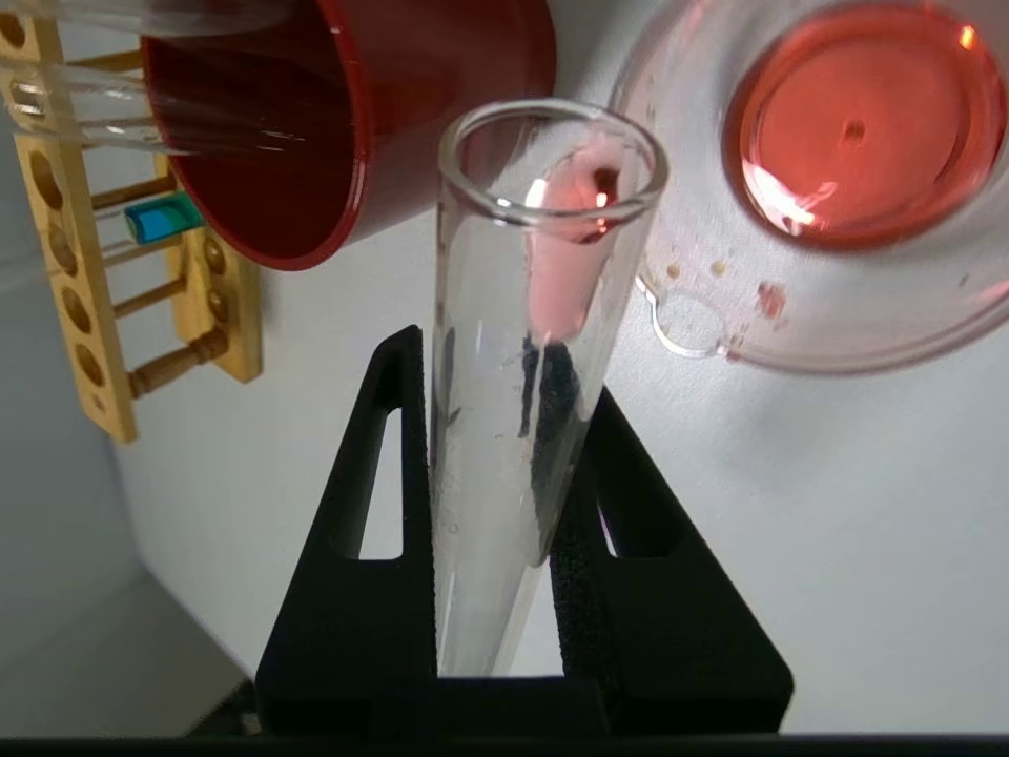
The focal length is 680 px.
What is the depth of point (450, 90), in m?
0.160
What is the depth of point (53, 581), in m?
0.652
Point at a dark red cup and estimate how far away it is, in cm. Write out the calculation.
Location: (327, 127)
Edge pixels: (174, 166), (555, 72)
Apparent span = √((555 − 174)² + (166 − 72)²) = 392 px
Physical span ≈ 11.2 cm
Distance = focal length × physical span ÷ apparent span = 680 × 11.2 ÷ 392 = 19.4 cm
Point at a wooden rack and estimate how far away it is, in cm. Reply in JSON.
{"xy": [210, 287], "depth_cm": 35.8}
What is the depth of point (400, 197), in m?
0.165
